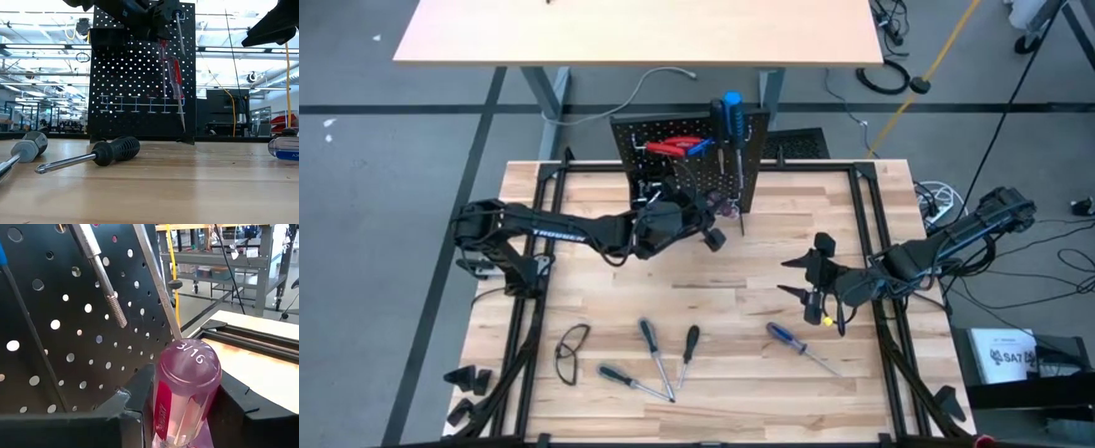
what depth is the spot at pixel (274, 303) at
2.087 m, roughly.
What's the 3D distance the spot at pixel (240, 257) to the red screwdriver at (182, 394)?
approx 1.956 m
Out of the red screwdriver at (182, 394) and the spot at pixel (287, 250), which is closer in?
The red screwdriver at (182, 394) is closest.
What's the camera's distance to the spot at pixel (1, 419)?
The spot at pixel (1, 419) sits about 0.036 m away.
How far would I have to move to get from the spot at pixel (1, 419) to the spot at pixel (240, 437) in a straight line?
It comes to 0.060 m.
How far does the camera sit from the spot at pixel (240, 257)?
I'd say 1.738 m.
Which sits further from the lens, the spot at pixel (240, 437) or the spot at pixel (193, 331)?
Looks like the spot at pixel (193, 331).
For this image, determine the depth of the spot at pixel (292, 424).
Estimated at 0.039 m.
